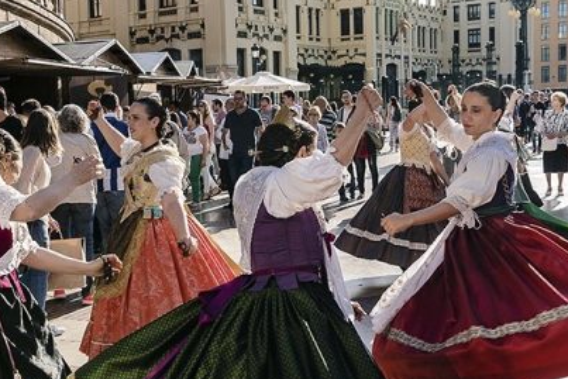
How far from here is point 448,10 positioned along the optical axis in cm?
7645

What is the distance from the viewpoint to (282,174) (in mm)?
3855

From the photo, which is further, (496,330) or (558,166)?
(558,166)

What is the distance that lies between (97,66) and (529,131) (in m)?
18.0

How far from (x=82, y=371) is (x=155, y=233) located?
2431 mm

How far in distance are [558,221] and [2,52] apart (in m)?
10.5

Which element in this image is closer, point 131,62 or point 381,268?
point 381,268

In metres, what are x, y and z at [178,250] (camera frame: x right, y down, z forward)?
(-0.78, 0.45, 6.08)

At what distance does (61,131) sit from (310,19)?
161 ft

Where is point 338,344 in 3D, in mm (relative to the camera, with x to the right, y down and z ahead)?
(236, 678, 3661)

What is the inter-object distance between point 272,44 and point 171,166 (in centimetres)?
4091

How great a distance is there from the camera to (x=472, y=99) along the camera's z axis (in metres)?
4.93

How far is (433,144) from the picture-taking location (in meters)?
9.14

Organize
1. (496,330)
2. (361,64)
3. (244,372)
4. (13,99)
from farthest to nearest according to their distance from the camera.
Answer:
(361,64)
(13,99)
(496,330)
(244,372)

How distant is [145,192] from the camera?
605cm

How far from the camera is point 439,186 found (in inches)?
360

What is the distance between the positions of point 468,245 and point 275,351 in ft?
4.97

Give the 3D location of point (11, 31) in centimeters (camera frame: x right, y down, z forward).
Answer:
(-441, -256, 1311)

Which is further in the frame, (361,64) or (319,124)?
(361,64)

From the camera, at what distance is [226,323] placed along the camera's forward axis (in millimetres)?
3712

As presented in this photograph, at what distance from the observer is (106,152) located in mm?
10291

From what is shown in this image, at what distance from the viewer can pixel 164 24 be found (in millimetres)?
43525

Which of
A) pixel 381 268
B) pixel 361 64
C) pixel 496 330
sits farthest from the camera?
pixel 361 64
